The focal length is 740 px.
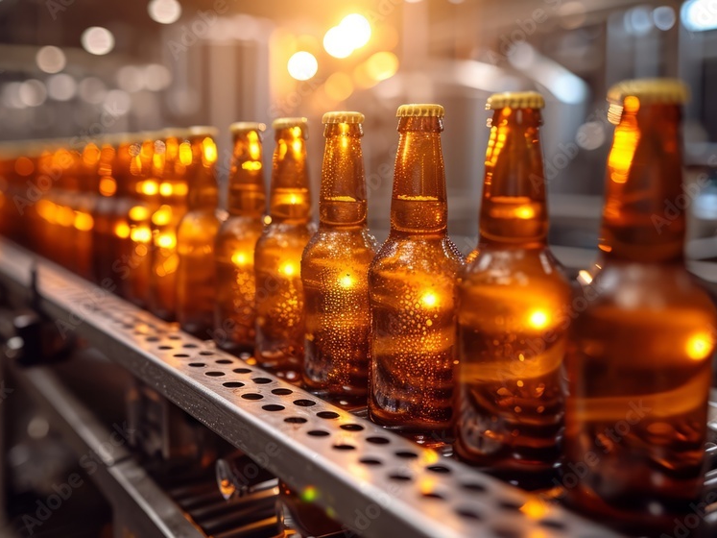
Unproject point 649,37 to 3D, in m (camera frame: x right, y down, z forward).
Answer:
(1.88, -1.49, 4.87)

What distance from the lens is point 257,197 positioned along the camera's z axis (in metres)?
1.06

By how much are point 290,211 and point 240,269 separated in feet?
0.50

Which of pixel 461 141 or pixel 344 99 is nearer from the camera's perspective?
pixel 344 99

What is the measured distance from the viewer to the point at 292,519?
0.94 metres

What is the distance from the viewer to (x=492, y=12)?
497 centimetres

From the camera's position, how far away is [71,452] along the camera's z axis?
8.70 feet

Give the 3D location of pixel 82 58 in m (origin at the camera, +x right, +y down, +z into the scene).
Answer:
(-3.07, -2.34, 8.04)

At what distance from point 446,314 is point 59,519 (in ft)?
5.52

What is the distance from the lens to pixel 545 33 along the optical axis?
5.07m

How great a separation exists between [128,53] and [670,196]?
753 cm

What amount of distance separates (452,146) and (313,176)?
1733 mm

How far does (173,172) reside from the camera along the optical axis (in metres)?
1.30

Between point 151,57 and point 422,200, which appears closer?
point 422,200

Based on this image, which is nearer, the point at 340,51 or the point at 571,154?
the point at 340,51

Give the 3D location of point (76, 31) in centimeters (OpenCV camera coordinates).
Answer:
(-213, -180, 547)

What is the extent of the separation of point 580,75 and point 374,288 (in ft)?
17.9

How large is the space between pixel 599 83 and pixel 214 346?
428 cm

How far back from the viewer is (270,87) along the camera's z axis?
3.86 metres

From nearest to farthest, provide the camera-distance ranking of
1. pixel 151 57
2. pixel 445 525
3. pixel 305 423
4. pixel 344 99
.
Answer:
pixel 445 525, pixel 305 423, pixel 344 99, pixel 151 57

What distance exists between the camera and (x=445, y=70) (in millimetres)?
4155

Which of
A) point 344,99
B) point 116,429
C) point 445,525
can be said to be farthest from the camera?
point 344,99

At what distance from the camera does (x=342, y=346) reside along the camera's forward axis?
844 mm
